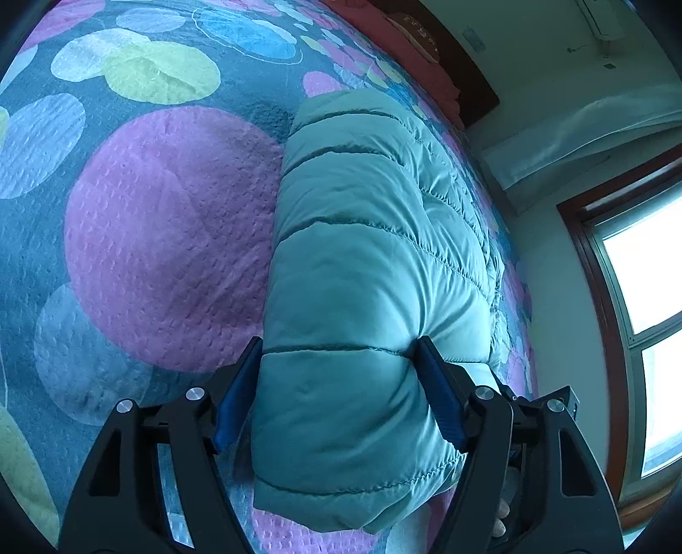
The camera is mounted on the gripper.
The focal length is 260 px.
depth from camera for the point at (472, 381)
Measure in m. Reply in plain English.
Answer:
The distance between the lens and the point at (472, 381) is 0.080 m.
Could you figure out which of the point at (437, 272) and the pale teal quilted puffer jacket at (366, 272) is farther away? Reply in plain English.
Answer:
Given the point at (437, 272) and the pale teal quilted puffer jacket at (366, 272), the farther one from the lens is the point at (437, 272).
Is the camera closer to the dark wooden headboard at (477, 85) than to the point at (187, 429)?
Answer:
No.
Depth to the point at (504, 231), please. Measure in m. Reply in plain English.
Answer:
The point at (504, 231) lies at roughly 0.834 m from the camera.
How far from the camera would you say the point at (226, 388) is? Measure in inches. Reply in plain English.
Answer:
The point at (226, 388) has a depth from the camera of 3.0 in.
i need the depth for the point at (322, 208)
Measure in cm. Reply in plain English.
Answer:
The point at (322, 208) lies at roughly 11.1 cm from the camera.
